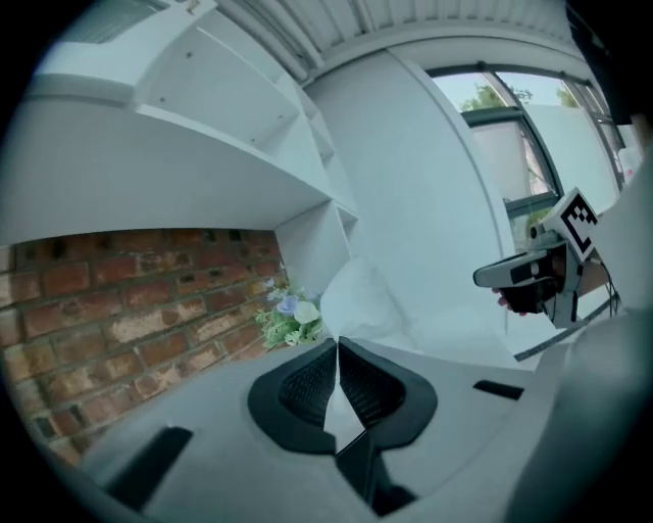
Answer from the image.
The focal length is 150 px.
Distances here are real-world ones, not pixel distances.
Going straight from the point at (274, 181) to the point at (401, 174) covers 0.718 m.
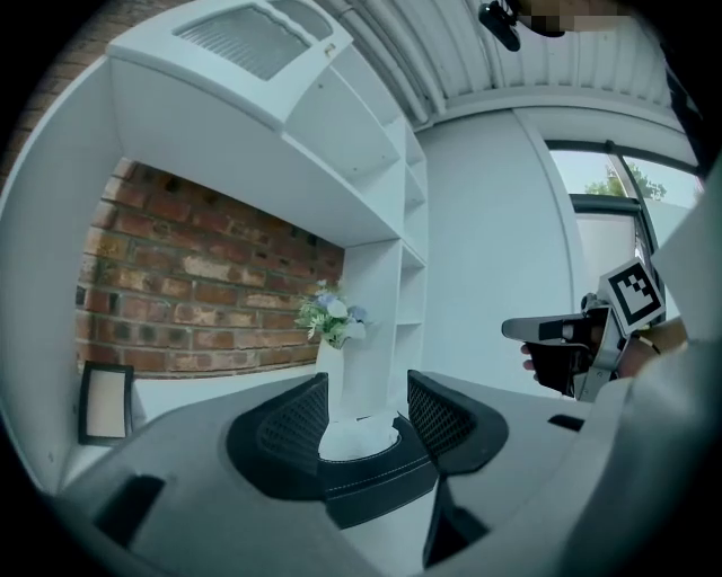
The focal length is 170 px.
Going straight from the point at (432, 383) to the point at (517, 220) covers 1.096 m.
